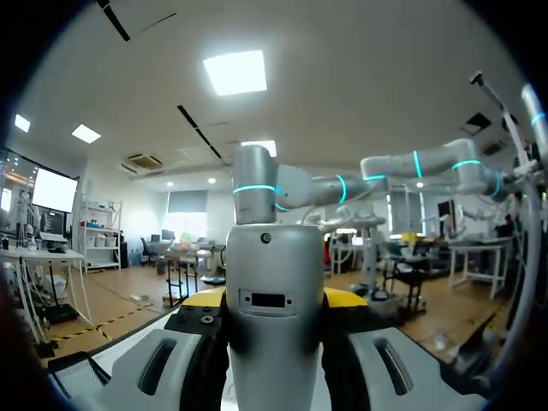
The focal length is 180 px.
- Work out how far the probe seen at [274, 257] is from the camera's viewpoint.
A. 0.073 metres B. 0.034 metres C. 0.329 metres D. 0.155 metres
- A.
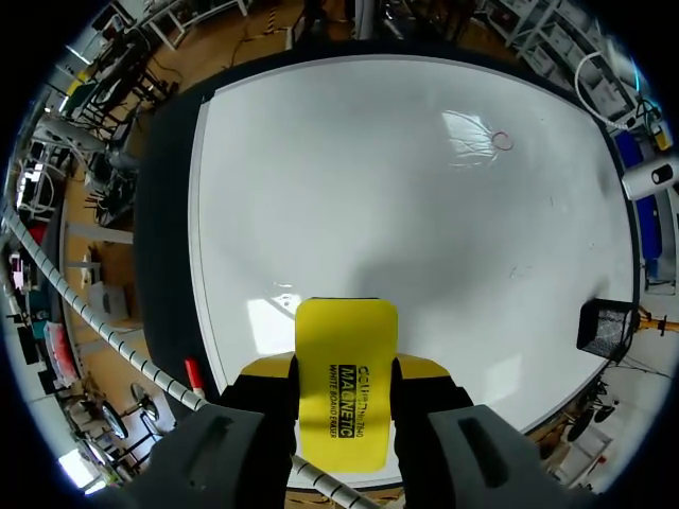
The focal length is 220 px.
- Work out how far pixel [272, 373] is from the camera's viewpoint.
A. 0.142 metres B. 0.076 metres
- B.
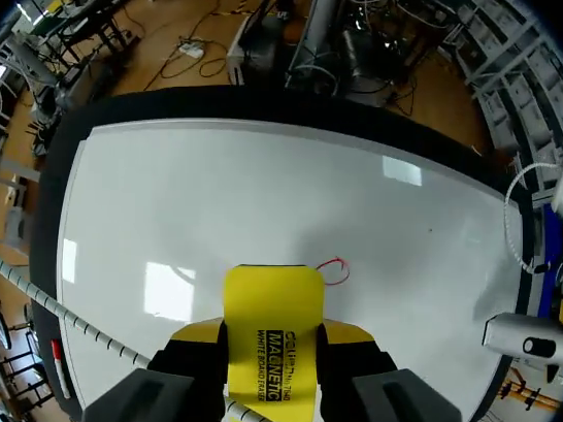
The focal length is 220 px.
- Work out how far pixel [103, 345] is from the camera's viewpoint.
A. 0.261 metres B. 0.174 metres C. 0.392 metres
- B.
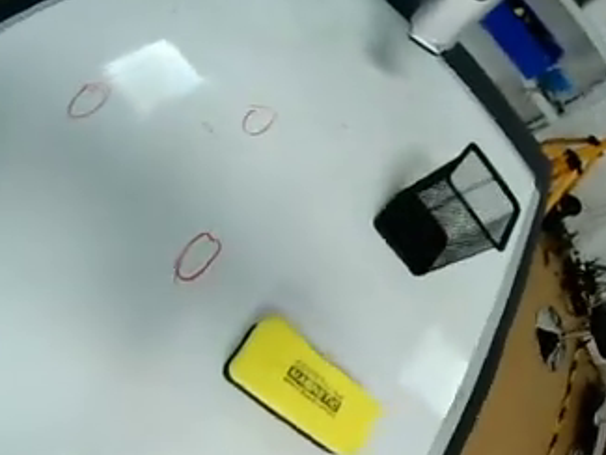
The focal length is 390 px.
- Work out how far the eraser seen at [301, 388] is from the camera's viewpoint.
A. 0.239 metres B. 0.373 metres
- A.
